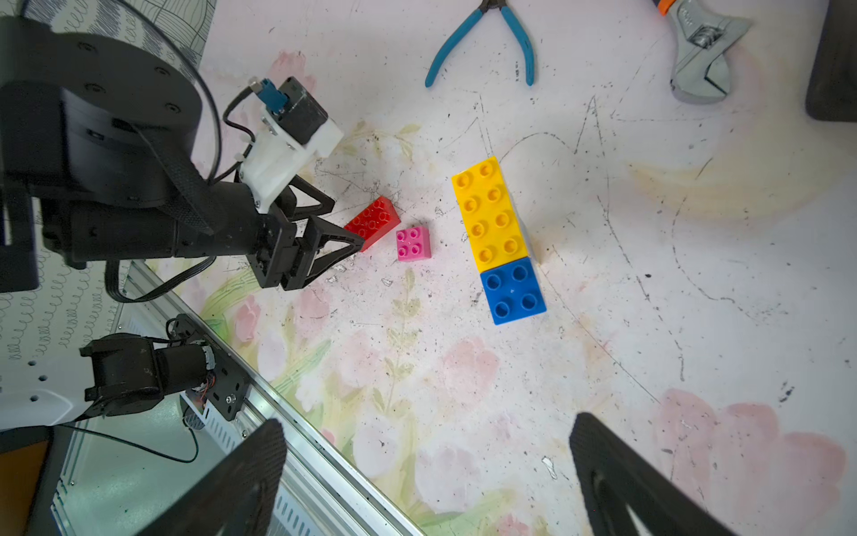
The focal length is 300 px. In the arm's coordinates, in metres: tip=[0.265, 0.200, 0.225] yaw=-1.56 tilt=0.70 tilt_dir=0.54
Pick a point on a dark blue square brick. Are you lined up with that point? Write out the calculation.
Dark blue square brick: pixel (513, 293)
Spot straight below the gripper: (513, 346)
Offset right in the picture ≈ 0.016 m
Offset up in the picture ≈ 0.044 m
Picture right, in the arm's axes = (cos(yaw), sin(yaw)) = (cos(-1.56), sin(-1.56)) = (0.011, -1.000)
Picture up, in the arm's axes = (-sin(yaw), cos(yaw)) = (1.000, 0.011)
Move = offset right × picture right + offset up × picture up = 0.016 × (0.011, -1.000) + 0.044 × (1.000, 0.011) = (0.044, -0.016) m
Target = tip + move = (0.265, 0.200) + (0.044, -0.016) = (0.309, 0.184) m
Length of the move = √(0.044² + (-0.016)²) = 0.047 m
Lined up (within 0.02 m)? 0.047 ≥ 0.02, so no
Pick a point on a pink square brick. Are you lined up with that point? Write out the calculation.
Pink square brick: pixel (412, 239)
Spot straight below the gripper: (513, 346)
Offset right in the picture ≈ -0.099 m
Offset up in the picture ≈ 0.101 m
Picture right, in the arm's axes = (cos(yaw), sin(yaw)) = (cos(-1.56), sin(-1.56)) = (0.011, -1.000)
Picture up, in the arm's axes = (-sin(yaw), cos(yaw)) = (1.000, 0.011)
Move = offset right × picture right + offset up × picture up = -0.099 × (0.011, -1.000) + 0.101 × (1.000, 0.011) = (0.100, 0.100) m
Target = tip + move = (0.265, 0.200) + (0.100, 0.100) = (0.365, 0.300) m
Length of the move = √(0.100² + 0.100²) = 0.141 m
Lined up (within 0.02 m)? 0.141 ≥ 0.02, so no
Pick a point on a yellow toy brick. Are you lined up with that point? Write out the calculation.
Yellow toy brick: pixel (498, 244)
Spot straight below the gripper: (513, 346)
Offset right in the picture ≈ 0.008 m (as if seen from straight overhead; perspective puts the point's pixel left of the landing spot)
Offset up in the picture ≈ 0.072 m
Picture right, in the arm's axes = (cos(yaw), sin(yaw)) = (cos(-1.56), sin(-1.56)) = (0.011, -1.000)
Picture up, in the arm's axes = (-sin(yaw), cos(yaw)) = (1.000, 0.011)
Move = offset right × picture right + offset up × picture up = 0.008 × (0.011, -1.000) + 0.072 × (1.000, 0.011) = (0.072, -0.007) m
Target = tip + move = (0.265, 0.200) + (0.072, -0.007) = (0.337, 0.193) m
Length of the move = √(0.072² + (-0.007)²) = 0.072 m
Lined up (within 0.02 m)? 0.072 ≥ 0.02, so no
